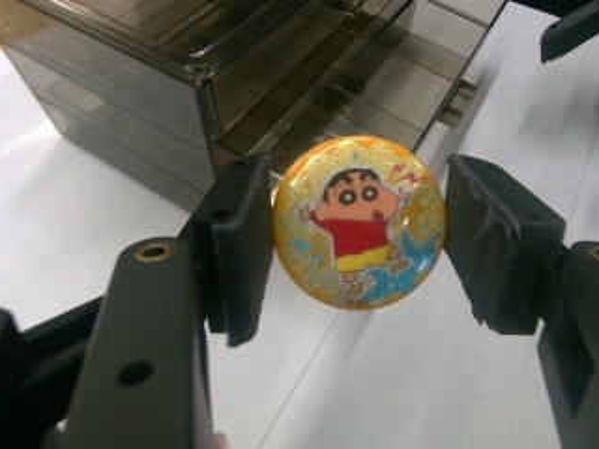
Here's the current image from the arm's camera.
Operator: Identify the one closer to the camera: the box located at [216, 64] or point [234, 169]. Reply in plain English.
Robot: In the comparison between the box located at [216, 64] and point [234, 169], the closer to the camera is point [234, 169].
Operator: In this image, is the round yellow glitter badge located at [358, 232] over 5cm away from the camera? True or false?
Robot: True.
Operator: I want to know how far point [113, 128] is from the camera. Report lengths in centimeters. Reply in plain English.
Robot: Point [113, 128] is at a depth of 20.6cm.
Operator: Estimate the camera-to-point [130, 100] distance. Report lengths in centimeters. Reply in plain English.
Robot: The range from the camera to point [130, 100] is 17.3cm.
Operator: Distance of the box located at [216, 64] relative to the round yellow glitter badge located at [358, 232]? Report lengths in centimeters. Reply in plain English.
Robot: distance from the round yellow glitter badge located at [358, 232] to the box located at [216, 64] is roughly 9.0cm
